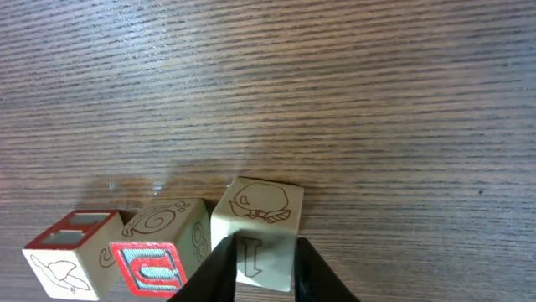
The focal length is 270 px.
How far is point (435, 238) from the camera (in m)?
0.116
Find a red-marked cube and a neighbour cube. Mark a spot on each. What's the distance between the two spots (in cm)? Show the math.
Red-marked cube: at (161, 248), depth ≈ 10.3 cm
Neighbour cube: at (257, 210), depth ≈ 9.9 cm
Gap in the image plane ≈ 4.0 cm
Depth gap = 10.3 - 9.9 = 0.4 cm
Distance = √(gap in the image plane² + depth gap²) = √(4.0² + 0.4²) = 4.0 cm
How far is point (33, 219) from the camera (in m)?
0.155
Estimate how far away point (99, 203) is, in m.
0.141
